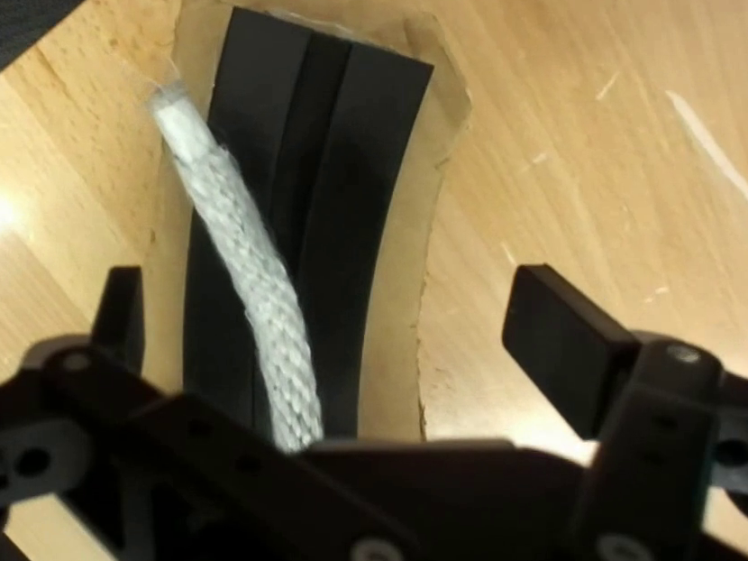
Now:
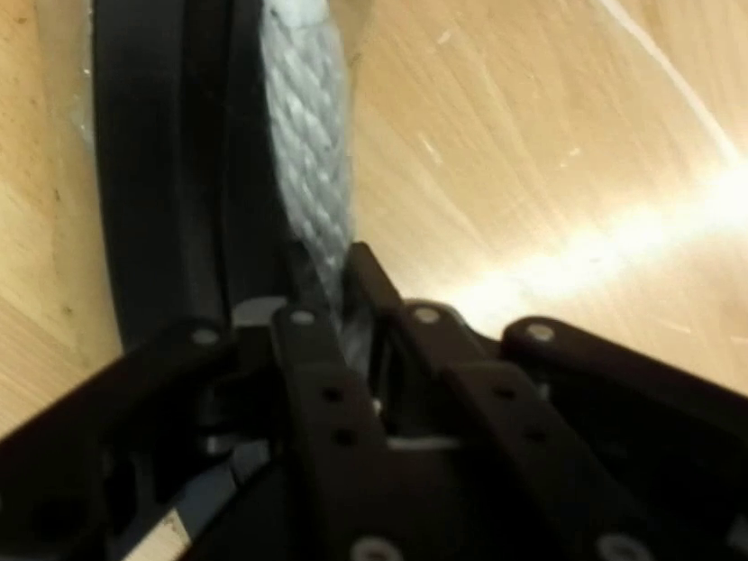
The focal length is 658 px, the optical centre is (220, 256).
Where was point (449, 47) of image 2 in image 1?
[543, 167]
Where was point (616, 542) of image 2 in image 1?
on the gripper
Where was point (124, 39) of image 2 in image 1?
[237, 112]
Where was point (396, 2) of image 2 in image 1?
[496, 118]
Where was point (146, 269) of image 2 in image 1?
[216, 315]
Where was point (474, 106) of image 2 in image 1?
[561, 227]
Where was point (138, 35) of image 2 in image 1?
[249, 111]
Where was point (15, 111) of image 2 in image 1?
[133, 158]
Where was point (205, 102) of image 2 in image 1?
[297, 177]
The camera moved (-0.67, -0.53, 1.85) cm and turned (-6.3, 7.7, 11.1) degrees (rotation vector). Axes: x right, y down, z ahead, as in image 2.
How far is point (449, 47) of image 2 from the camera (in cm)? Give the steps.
Same point in image 1: (543, 167)
Lens distortion: small
Without the rotation = (543, 167) rotated by (6.3, -7.7, -11.1) degrees = (418, 48)
Parallax in x = 418 - 449 = -31 px
Pixels from centre = 418 - 220 = 198 px
Depth = (focal length * move right - pixels from centre * move ahead) / parallax = (658 * (-0.67) - 198 * 1.85) / (-31) = (-440.86 - 366.3) / (-31) = -807.16 / (-31) = 26.0 cm
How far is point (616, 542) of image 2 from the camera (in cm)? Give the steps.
Same point in image 1: it moves with the camera, so can't triangulate
Depth ~ 7.2 cm
